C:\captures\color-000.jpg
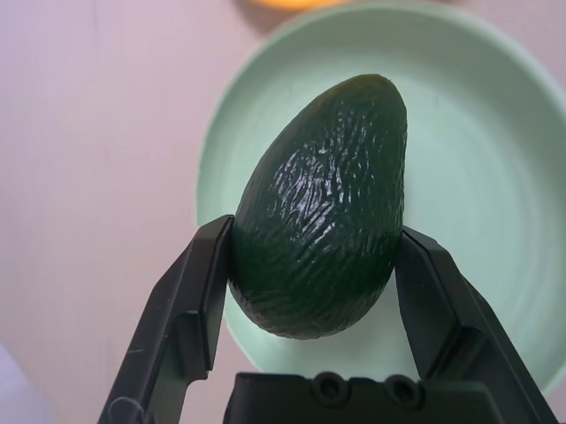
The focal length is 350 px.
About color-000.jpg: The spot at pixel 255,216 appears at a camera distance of 10 centimeters.
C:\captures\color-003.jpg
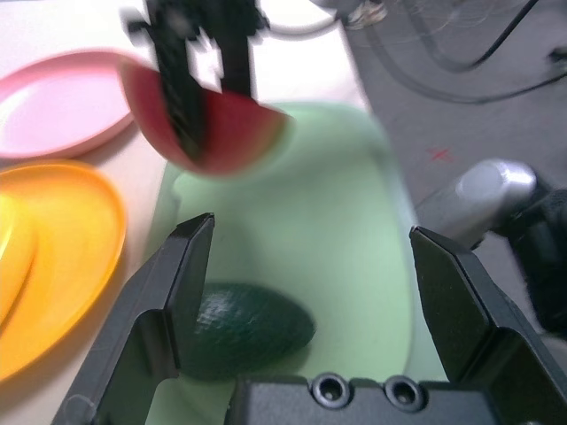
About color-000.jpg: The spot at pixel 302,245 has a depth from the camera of 9 centimeters.
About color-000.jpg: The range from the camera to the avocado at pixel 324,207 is 9 centimeters.
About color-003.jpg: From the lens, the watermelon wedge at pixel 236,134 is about 23 centimeters away.
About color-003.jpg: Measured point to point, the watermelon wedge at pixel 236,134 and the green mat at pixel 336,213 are 11 centimeters apart.
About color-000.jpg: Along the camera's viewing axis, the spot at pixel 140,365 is 7 centimeters out.
